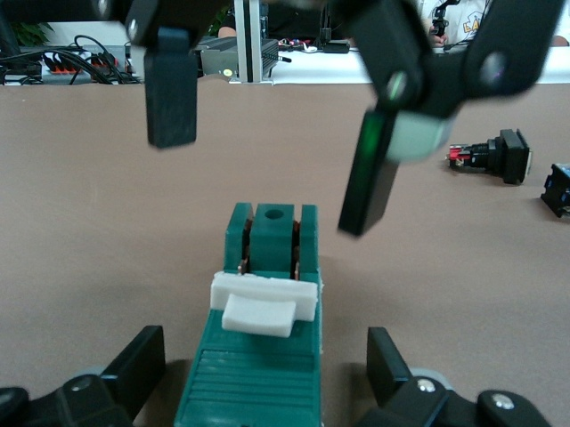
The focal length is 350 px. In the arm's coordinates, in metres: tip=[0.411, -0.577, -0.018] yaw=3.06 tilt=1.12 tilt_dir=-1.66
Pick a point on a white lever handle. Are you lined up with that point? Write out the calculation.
White lever handle: at (264, 302)
Where the gripper would land if it went straight down: (266, 347)
Gap right in the image ≈ 0.002 m
Gap up in the image ≈ -0.021 m, ignoring height (the point only appears above the landing spot because of the viewpoint)
Image right, in the arm's axes = (cos(yaw), sin(yaw)) = (cos(3.06), sin(3.06)) = (-0.997, 0.082)
Image up, in the arm's axes = (-sin(yaw), cos(yaw)) = (-0.082, -0.997)
Move = gap right × image right + gap up × image up = 0.002 × (-0.997, 0.082) + (-0.021) × (-0.082, -0.997) = (0.000, 0.021) m
Target = tip + move = (0.411, -0.577) + (0.000, 0.021) = (0.411, -0.556) m
Length of the move = √(0.000² + 0.021²) = 0.021 m
Lined up (within 0.02 m)? 0.021 ≥ 0.02, so no
